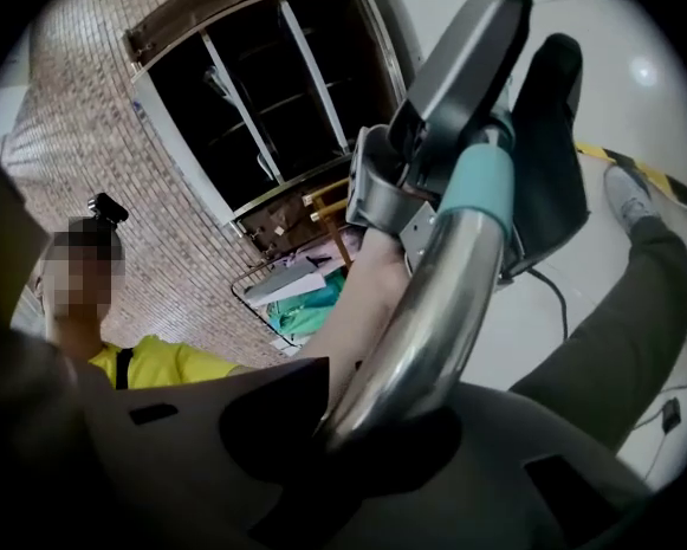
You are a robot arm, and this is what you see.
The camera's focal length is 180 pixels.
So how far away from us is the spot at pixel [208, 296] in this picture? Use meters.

approx. 1.386 meters

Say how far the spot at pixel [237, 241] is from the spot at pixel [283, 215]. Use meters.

approx. 0.702 meters

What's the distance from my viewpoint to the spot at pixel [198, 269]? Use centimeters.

approx. 120.5 centimeters

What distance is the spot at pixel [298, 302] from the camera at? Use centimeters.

approx. 125.2 centimeters

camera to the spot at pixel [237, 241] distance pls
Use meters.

approx. 1.171 meters

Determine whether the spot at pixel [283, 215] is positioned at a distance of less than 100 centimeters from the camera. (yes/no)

yes

